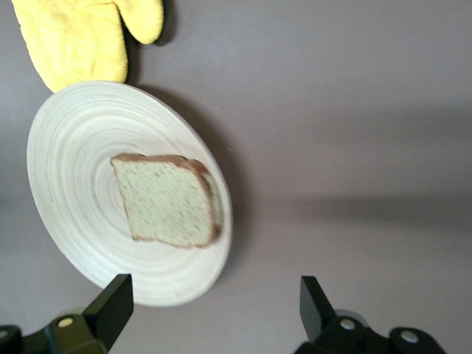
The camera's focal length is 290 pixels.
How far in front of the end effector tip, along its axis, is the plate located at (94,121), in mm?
Roughly 191 mm.
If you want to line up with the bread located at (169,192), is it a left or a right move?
For the bread located at (169,192), it's left.
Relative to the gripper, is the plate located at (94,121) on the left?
yes
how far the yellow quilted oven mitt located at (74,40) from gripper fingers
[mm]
303 mm in a straight line.
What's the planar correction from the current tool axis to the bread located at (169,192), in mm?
It's 62 mm left and 27 mm up in the gripper's frame.
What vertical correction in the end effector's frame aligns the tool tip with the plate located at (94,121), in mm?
For the arm to point straight at the plate located at (94,121), its up/down shift in the end effector's frame is 107 mm up.
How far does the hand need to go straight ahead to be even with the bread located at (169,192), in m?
0.15 m.
